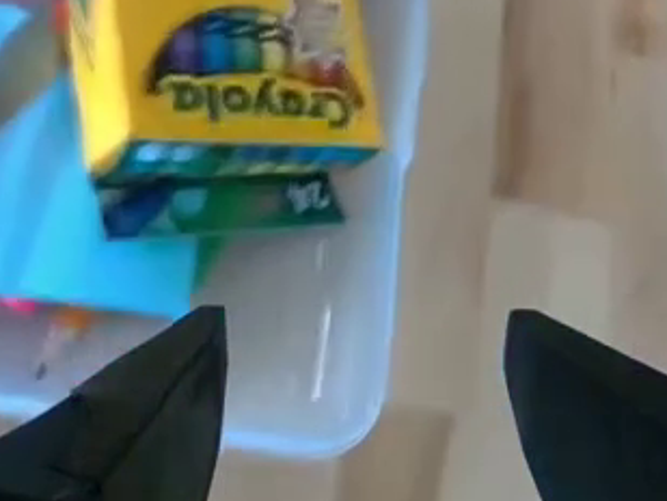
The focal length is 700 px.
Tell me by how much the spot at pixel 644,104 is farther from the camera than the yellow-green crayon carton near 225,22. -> around 0.119 m
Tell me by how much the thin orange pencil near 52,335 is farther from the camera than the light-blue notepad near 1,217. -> around 0.031 m
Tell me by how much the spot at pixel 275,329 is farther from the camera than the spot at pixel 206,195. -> around 0.043 m
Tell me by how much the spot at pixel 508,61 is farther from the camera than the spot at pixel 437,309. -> around 0.035 m
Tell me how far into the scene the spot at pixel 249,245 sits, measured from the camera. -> around 0.214 m
